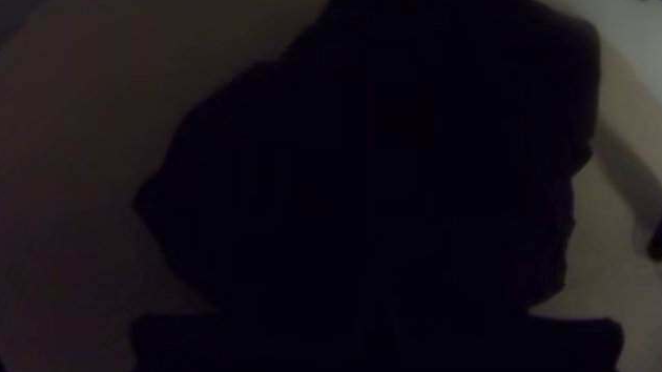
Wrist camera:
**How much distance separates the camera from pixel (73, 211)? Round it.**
16 centimeters

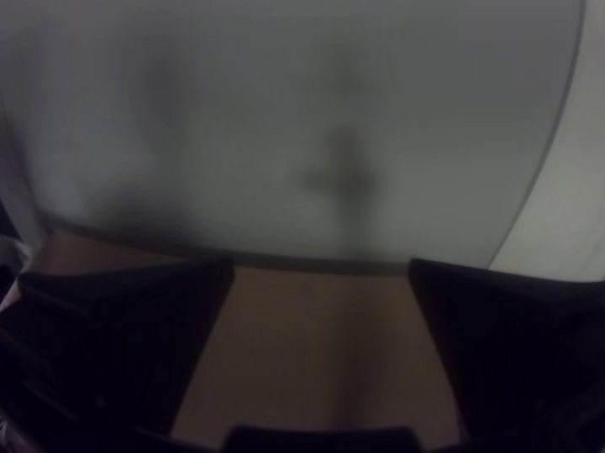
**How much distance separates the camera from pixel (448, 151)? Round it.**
59 centimeters

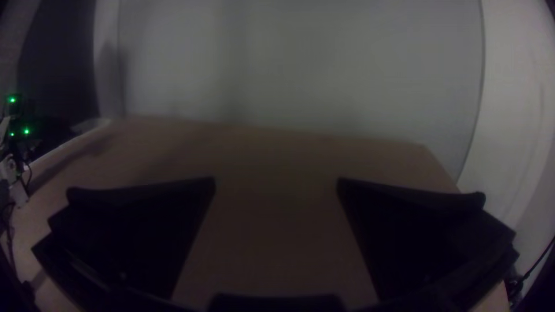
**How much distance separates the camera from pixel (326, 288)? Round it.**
15 centimeters

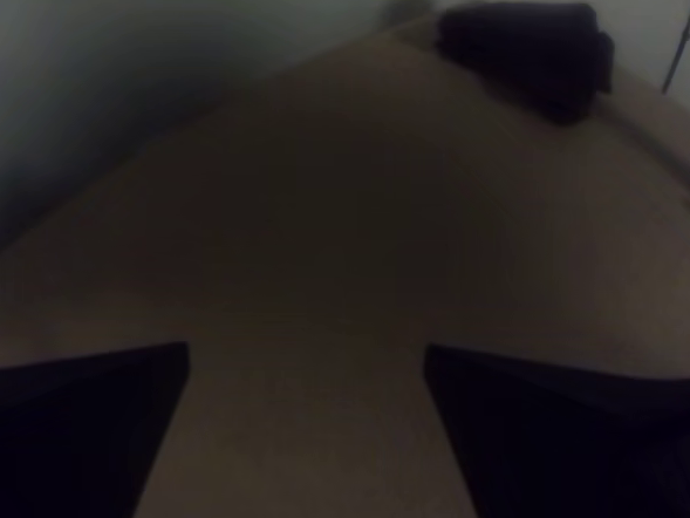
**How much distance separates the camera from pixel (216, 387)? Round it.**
25 centimeters

